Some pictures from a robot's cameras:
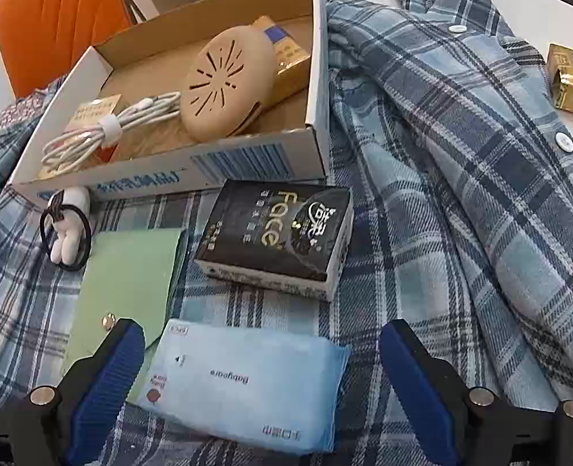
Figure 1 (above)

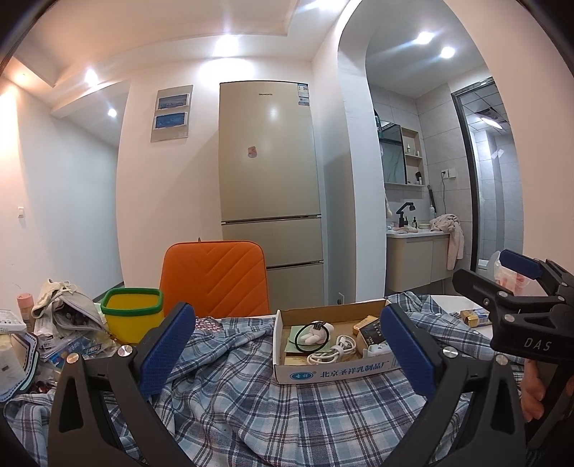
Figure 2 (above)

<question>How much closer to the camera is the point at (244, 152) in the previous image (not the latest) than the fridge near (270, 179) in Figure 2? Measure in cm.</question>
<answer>91.8</answer>
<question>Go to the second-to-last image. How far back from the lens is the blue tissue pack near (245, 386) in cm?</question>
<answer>11.7</answer>
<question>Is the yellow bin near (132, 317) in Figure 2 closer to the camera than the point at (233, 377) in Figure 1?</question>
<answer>no</answer>
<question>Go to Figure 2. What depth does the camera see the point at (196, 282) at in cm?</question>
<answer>60.6</answer>
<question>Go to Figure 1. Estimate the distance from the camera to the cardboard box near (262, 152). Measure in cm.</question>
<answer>16.7</answer>
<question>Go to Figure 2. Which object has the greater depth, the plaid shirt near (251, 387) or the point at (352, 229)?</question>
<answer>point at (352, 229)</answer>
